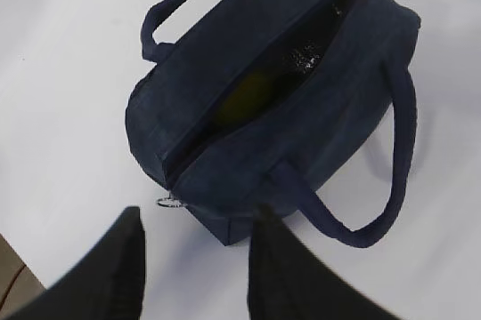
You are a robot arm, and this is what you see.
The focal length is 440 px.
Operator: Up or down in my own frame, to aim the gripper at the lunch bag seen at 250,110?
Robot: down
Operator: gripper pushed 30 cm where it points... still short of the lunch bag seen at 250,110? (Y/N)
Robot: N
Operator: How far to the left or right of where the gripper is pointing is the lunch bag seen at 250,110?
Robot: 4.2 cm right
